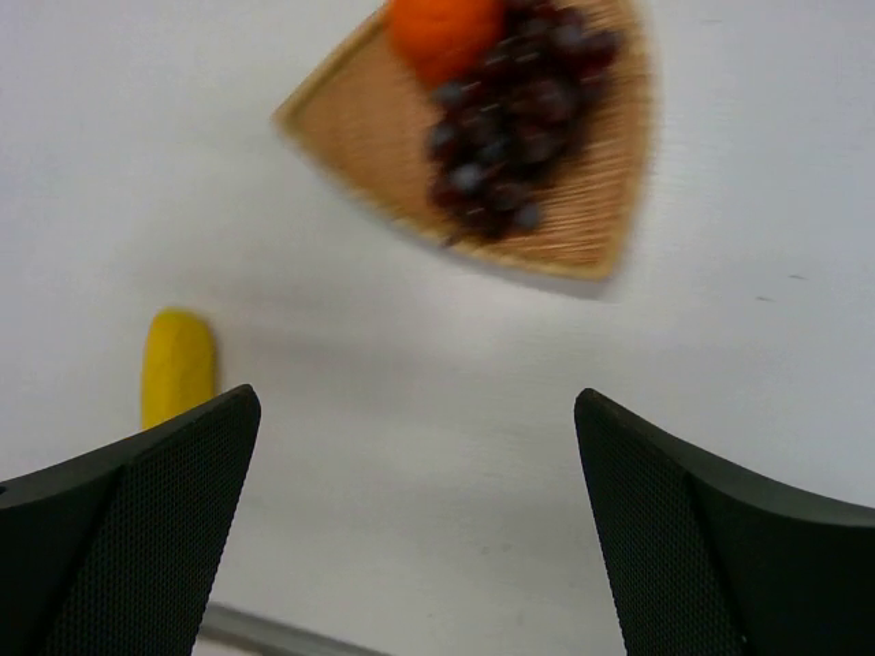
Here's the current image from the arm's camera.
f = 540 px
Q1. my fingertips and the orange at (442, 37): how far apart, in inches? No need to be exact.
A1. Looks like 9 inches.

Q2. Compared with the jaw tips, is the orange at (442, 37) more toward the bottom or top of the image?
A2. The orange at (442, 37) is nearer the top of the image than the jaw tips.

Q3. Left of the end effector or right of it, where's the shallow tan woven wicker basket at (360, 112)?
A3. The shallow tan woven wicker basket at (360, 112)? left.

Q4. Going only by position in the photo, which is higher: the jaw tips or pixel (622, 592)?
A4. In the photo, the jaw tips appear higher than pixel (622, 592).

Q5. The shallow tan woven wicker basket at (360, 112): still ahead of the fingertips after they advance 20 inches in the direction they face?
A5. No

